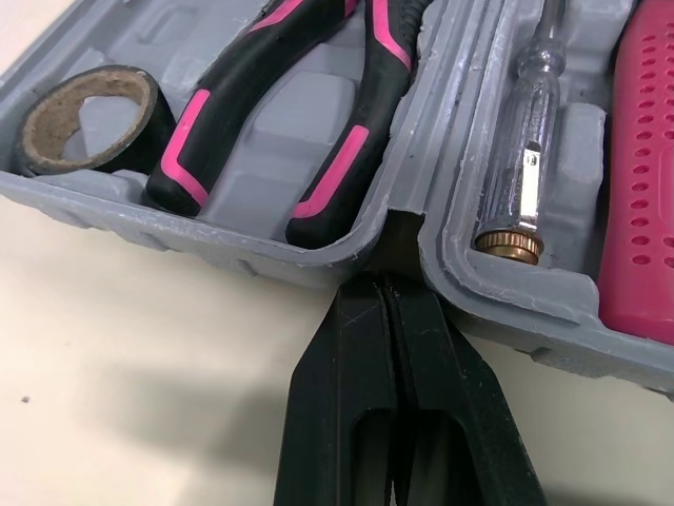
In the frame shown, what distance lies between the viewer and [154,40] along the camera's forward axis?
0.132 m

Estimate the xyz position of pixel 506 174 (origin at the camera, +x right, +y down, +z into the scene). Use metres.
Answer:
(0.037, -0.017, 0.090)

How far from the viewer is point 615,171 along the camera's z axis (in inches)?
3.47

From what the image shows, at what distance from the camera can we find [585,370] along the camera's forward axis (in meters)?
0.074

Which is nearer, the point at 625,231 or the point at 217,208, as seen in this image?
the point at 625,231

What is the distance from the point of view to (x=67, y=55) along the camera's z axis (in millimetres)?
123

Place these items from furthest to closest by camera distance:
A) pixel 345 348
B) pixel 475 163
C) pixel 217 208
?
1. pixel 217 208
2. pixel 475 163
3. pixel 345 348

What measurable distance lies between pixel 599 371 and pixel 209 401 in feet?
0.260

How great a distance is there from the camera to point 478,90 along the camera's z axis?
0.299ft

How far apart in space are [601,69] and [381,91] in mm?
64

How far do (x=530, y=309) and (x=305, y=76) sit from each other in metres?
0.086

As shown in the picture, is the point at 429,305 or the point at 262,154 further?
the point at 262,154

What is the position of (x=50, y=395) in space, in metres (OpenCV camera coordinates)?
(-0.068, 0.034, 0.098)

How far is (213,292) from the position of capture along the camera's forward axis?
3.95 inches

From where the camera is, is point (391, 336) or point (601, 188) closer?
point (391, 336)

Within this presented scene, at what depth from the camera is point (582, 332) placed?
67 millimetres

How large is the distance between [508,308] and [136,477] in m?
0.082

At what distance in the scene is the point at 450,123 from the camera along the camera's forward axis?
0.088 metres

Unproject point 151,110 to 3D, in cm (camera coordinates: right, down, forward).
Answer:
(-4.6, -3.5, 10.2)

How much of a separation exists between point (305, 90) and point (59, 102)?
6.7 centimetres

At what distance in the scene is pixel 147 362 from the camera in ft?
0.323

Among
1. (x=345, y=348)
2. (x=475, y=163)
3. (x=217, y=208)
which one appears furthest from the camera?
(x=217, y=208)
